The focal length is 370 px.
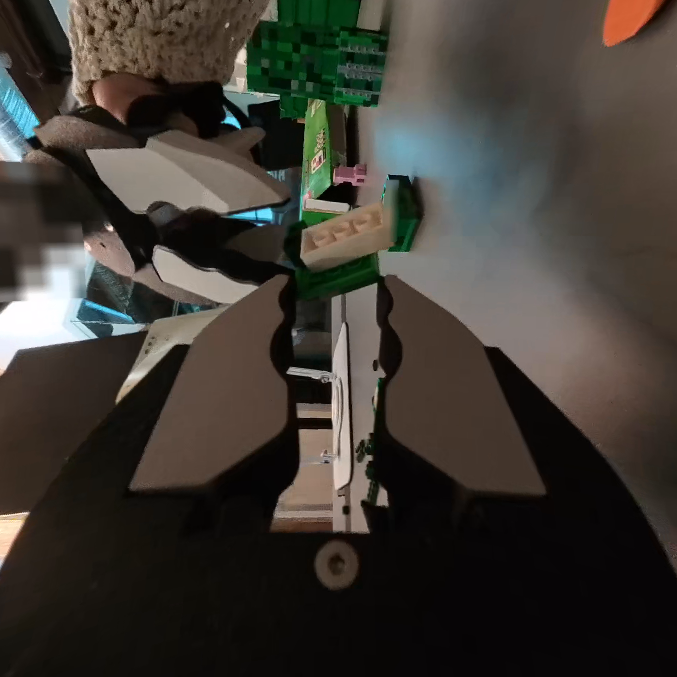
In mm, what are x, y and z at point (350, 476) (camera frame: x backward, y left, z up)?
(-481, -14, -166)

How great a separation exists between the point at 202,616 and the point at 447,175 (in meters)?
0.22

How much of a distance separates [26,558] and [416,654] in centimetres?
5.5

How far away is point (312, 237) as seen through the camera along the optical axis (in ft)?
0.44

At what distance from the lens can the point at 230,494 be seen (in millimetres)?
67

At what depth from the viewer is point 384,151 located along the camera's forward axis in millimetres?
361

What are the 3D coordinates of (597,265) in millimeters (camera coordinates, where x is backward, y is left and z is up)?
(-104, -72, 21)

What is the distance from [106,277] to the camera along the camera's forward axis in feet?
13.45

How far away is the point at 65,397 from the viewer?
59.8cm

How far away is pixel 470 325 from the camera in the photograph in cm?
17.7

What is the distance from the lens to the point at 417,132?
0.26 metres

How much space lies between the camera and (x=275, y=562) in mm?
53

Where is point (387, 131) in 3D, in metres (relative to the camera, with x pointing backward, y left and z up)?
(-0.350, -0.048, 0.206)

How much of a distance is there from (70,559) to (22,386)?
0.76m

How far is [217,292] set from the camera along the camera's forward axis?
0.18 m

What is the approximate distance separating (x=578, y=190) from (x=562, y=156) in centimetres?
1.6

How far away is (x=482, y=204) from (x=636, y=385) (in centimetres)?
10.5

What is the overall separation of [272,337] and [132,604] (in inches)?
2.31
